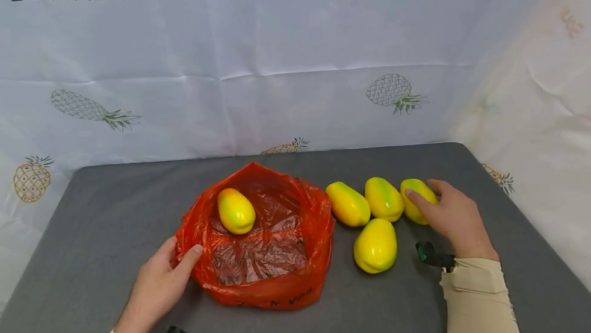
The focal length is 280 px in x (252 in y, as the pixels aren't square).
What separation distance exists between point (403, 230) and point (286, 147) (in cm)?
32.6

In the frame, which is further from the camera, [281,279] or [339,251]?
[339,251]

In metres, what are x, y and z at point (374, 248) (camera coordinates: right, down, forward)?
(0.135, 0.157, 0.515)

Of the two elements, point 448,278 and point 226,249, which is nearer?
point 448,278

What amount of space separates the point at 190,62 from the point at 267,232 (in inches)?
15.33

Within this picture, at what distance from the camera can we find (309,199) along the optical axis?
55.7 centimetres

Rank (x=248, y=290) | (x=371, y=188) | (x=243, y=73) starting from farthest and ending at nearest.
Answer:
(x=371, y=188)
(x=243, y=73)
(x=248, y=290)

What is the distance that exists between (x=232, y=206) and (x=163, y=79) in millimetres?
293

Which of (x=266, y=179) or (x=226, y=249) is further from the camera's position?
(x=266, y=179)

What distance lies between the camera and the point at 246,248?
0.540m

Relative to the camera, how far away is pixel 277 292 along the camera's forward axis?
0.437 metres

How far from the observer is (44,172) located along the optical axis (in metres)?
0.601

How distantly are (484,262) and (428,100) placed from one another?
14.66 inches

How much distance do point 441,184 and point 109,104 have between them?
654mm

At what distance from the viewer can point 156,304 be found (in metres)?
0.364

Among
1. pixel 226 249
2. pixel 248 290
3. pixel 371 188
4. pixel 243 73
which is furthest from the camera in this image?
pixel 371 188

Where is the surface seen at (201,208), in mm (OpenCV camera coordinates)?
(-173, 86, 498)

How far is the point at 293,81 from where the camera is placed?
52.5cm

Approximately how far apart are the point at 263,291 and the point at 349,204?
0.767 feet

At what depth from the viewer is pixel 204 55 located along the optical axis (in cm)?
42.8

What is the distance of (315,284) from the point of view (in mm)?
481

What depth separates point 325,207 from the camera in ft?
1.716

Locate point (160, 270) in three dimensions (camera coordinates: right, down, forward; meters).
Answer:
(-0.197, 0.170, 0.399)
